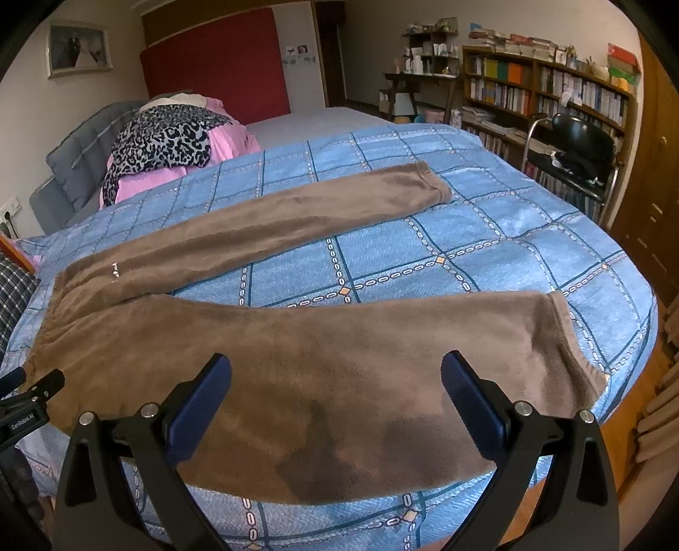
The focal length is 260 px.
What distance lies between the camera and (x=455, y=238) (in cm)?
35.7

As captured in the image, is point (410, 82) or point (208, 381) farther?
point (410, 82)

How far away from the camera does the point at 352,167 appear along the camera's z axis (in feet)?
1.95

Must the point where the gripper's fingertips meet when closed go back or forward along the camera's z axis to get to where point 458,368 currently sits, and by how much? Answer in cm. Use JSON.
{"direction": "back", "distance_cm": 3.5}

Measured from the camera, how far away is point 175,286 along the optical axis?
34.4 centimetres

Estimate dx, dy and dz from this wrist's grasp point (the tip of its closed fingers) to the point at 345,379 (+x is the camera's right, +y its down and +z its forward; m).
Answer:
(0.007, 0.046, 0.080)

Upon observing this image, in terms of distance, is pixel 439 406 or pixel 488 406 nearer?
pixel 488 406

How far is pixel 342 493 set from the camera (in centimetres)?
14.9

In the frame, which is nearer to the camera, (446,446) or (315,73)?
(446,446)

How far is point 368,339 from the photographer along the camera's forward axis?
232 millimetres

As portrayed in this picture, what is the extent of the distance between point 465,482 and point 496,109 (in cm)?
265.8

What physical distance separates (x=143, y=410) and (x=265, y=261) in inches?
13.04

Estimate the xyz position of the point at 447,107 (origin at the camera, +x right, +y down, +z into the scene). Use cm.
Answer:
(113.8, -176.2, 204.7)

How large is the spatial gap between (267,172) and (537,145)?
1929mm

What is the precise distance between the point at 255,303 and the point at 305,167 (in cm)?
43.1

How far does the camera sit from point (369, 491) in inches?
5.83

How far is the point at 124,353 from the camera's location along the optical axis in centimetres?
26.0

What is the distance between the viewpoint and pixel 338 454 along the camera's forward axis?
16.9cm

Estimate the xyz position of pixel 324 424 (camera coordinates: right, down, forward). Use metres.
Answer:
(-0.009, 0.115, 0.186)

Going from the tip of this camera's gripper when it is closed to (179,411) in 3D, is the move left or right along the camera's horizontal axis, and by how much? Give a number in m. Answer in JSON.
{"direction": "left", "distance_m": 0.051}

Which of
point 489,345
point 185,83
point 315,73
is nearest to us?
point 489,345

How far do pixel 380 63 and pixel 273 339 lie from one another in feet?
14.33

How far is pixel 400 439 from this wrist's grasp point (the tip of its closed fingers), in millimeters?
105

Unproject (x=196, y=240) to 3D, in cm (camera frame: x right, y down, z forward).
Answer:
(-23.8, -7.0, 39.9)

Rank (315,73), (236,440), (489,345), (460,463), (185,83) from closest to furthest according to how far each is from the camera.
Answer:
(460,463)
(236,440)
(489,345)
(185,83)
(315,73)

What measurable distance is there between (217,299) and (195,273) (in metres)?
0.07

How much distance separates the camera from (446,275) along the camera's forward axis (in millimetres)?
298
